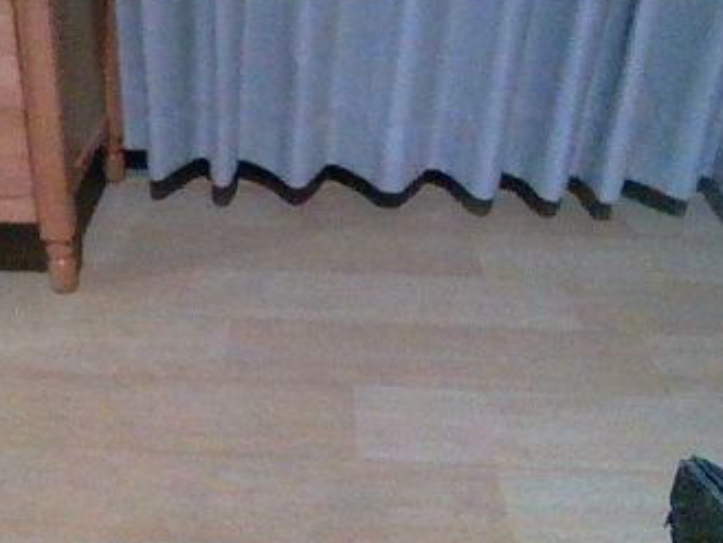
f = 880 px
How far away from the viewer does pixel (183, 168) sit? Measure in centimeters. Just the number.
148.5

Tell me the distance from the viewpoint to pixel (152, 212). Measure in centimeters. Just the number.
136.8

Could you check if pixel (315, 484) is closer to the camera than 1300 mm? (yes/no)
Yes.

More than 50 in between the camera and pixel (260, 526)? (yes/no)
No.

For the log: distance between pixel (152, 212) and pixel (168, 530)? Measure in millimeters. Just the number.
681

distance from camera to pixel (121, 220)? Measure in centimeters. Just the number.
133.0

